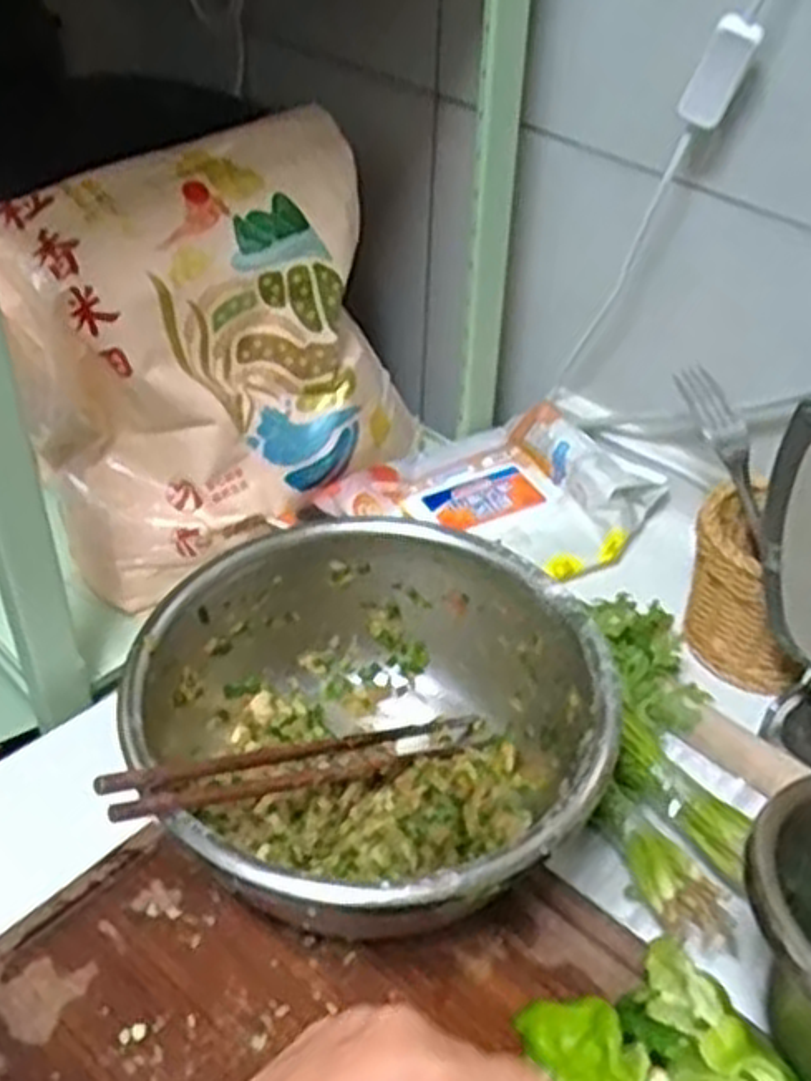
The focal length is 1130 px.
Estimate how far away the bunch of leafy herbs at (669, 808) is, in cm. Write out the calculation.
Opposite edges: (600, 599), (727, 953)
Real span: about 20.9 cm
Span in pixels = sqrt((727 - 600)^2 + (953 - 599)^2) = 376 px
Depth = focal length * real span / span in pixels = 1130 * 20.9 / 376 = 62.8 cm
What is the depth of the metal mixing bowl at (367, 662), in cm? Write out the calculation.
Opposite edges: (118, 728), (619, 728)
Real span: about 25.3 cm
Span in pixels = 619 - 118 = 501 px
Depth = focal length * real span / span in pixels = 1130 * 25.3 / 501 = 57.1 cm
